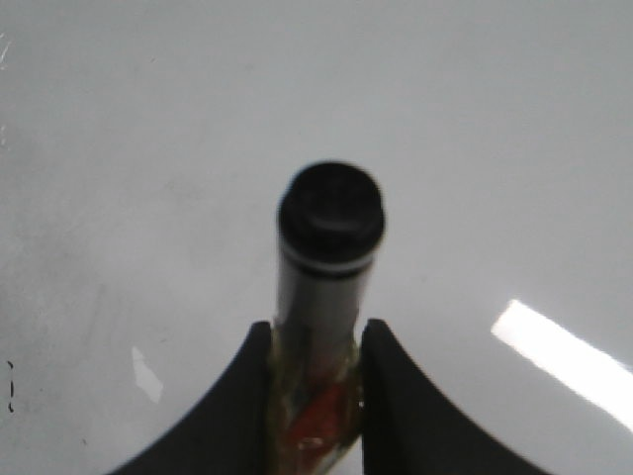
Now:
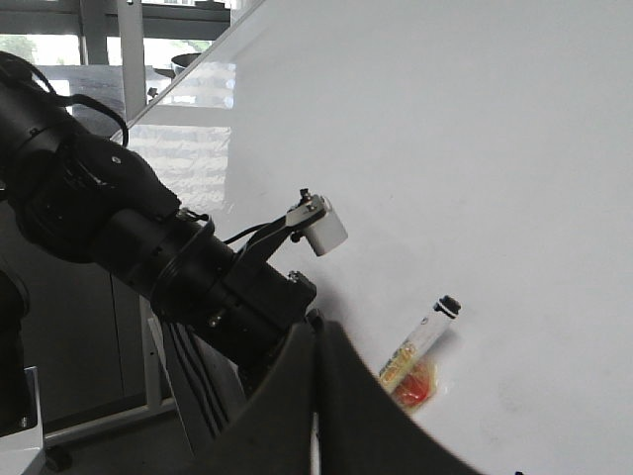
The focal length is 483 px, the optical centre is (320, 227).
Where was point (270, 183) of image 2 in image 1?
out of view
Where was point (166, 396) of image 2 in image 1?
out of view
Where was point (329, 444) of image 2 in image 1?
on the gripper
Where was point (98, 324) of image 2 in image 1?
out of view
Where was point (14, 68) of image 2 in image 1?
moved
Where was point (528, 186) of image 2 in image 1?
[326, 56]
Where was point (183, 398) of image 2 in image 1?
out of view
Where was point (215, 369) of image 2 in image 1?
out of view
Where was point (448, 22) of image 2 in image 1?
out of view
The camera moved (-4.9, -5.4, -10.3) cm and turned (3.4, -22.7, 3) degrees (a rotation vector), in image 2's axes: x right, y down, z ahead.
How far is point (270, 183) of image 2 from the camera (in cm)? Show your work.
In image 1: out of view, so can't triangulate
Depth ≈ 55.3 cm
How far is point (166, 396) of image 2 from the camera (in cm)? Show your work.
In image 1: out of view, so can't triangulate
Depth ≈ 132.2 cm
